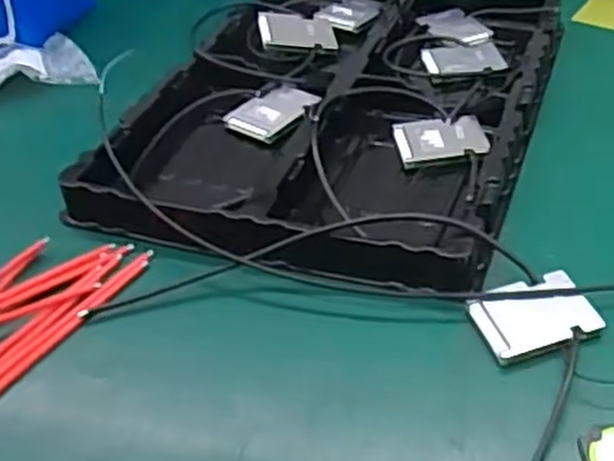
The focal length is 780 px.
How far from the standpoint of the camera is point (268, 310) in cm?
58.9

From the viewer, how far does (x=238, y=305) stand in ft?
1.950

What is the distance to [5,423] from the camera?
0.527 metres

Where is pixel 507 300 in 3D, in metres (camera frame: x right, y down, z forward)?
(0.142, 0.049, 0.538)

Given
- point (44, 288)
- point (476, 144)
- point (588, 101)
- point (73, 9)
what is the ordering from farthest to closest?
point (73, 9) → point (588, 101) → point (476, 144) → point (44, 288)

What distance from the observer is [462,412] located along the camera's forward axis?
1.603 ft

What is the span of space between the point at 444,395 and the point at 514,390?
0.046 meters

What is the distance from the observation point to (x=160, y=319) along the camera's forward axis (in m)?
0.583

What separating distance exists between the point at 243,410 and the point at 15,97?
1.575 feet

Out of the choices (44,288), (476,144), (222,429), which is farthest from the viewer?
(476,144)

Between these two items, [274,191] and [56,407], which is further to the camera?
[274,191]

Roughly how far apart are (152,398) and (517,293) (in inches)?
10.32

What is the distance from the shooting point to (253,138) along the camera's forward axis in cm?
73.9

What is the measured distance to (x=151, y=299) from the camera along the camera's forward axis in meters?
0.596

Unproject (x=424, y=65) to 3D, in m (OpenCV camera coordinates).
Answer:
(0.124, -0.172, 0.818)

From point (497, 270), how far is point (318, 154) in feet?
0.609

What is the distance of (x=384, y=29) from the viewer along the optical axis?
82.6 cm

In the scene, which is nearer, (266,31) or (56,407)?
(56,407)

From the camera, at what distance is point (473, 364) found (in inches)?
20.31

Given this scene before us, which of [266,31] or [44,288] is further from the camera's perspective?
[266,31]

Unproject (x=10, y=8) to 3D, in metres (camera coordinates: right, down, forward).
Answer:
(-0.302, -0.227, 0.860)

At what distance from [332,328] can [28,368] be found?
21.0 centimetres

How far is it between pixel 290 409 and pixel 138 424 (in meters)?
0.099
